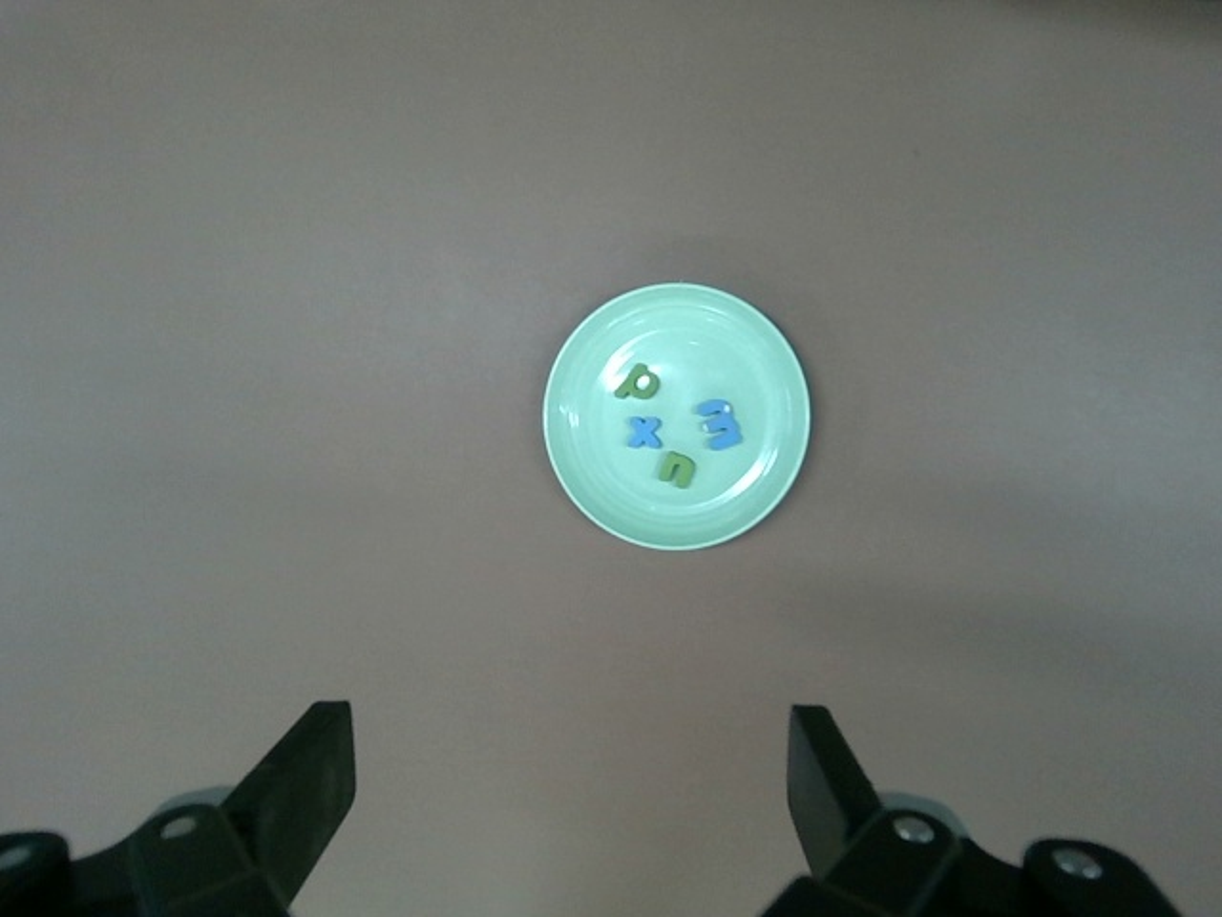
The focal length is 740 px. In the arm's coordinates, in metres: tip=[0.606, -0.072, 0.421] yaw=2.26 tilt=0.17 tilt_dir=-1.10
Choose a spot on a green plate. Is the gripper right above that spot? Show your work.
Green plate: pixel (667, 520)
Where the gripper would land: (693, 519)
Error right in the image: about -0.020 m
Error up in the image: about -0.001 m
Image right, in the arm's axes = (cos(yaw), sin(yaw)) = (cos(2.26), sin(2.26)) = (-0.636, 0.772)
Image up, in the arm's axes = (-sin(yaw), cos(yaw)) = (-0.772, -0.636)
Move = error right * image right + error up * image up = -0.020 * (-0.636, 0.772) + (-0.001) * (-0.772, -0.636) = (0.013, -0.015) m
Target = tip + move = (0.606, -0.072) + (0.013, -0.015) = (0.619, -0.087) m
Distance to move = sqrt(0.013^2 + (-0.015)^2) = 0.01985 m
Lined up (within 0.02 m)? 0.01985 < 0.02, so yes
